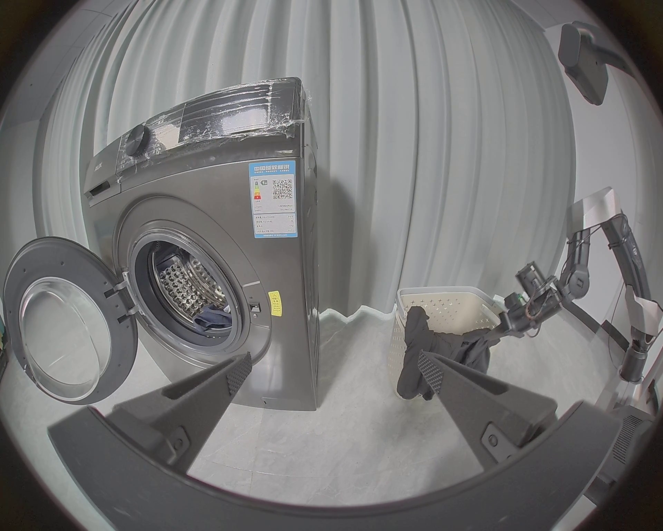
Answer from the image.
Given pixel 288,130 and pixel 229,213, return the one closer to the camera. pixel 288,130
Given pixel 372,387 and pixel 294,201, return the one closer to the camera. pixel 294,201
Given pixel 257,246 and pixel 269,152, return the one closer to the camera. pixel 269,152
